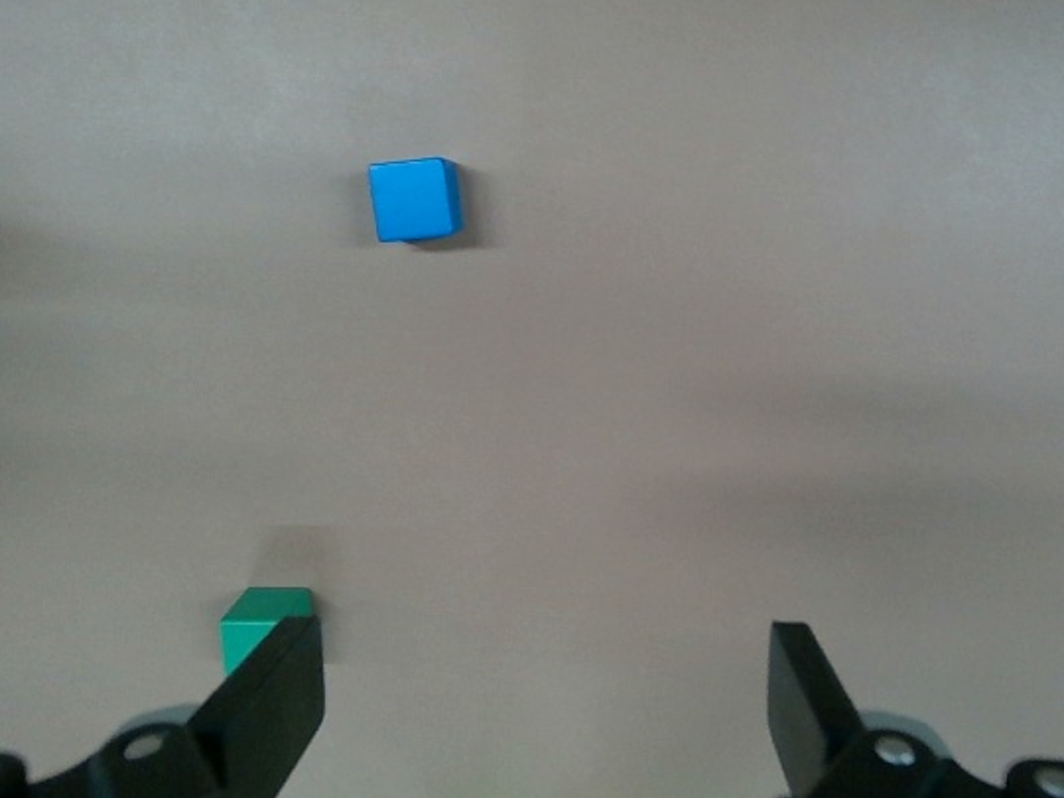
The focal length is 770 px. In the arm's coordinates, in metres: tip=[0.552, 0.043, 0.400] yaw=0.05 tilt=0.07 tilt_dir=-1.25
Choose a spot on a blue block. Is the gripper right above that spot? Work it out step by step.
Blue block: at (416, 203)
Spot straight below the gripper: (573, 348)
Offset right in the image ≈ -0.098 m
Offset up in the image ≈ 0.103 m
Image right, in the arm's axes = (cos(yaw), sin(yaw)) = (cos(0.05), sin(0.05)) = (0.999, 0.050)
Image up, in the arm's axes = (-sin(yaw), cos(yaw)) = (-0.050, 0.999)
Move = offset right * image right + offset up * image up = -0.098 * (0.999, 0.050) + 0.103 * (-0.050, 0.999) = (-0.103, 0.098) m
Target = tip + move = (0.552, 0.043) + (-0.103, 0.098) = (0.449, 0.141) m
Distance to move = sqrt((-0.103)^2 + 0.098^2) = 0.142 m
Lined up (within 0.02 m)? 0.142 >= 0.02, so no
